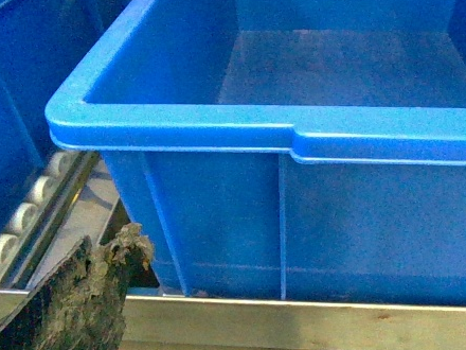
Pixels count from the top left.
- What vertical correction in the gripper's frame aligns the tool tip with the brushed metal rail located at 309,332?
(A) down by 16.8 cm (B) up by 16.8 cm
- (A)
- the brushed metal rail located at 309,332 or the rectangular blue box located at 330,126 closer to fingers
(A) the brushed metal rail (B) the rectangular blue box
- (B)
